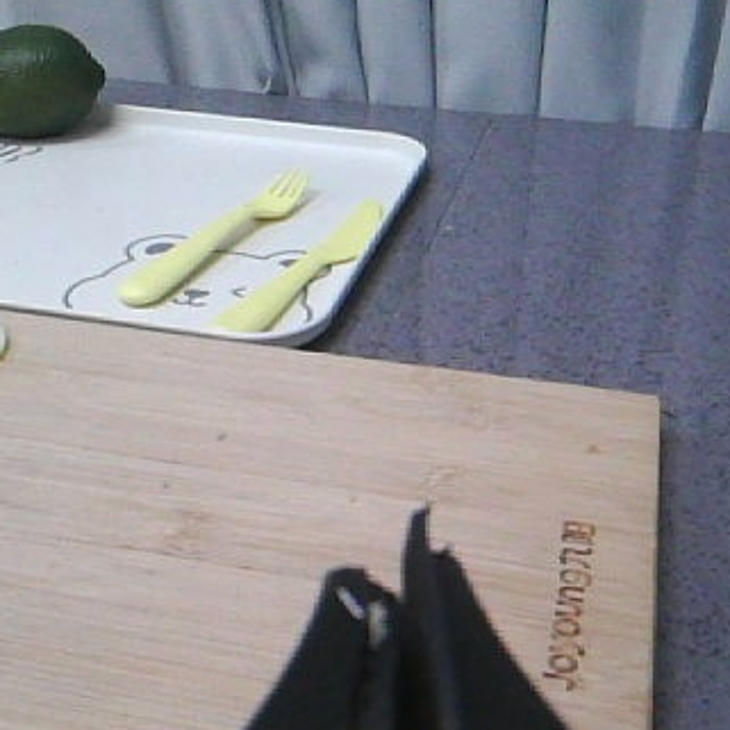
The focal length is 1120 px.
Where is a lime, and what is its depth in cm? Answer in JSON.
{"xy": [26, 83], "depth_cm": 66.1}
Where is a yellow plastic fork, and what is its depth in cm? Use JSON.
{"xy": [151, 283], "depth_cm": 51.5}
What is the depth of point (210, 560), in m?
0.34
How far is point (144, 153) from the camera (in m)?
0.68
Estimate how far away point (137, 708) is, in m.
0.29
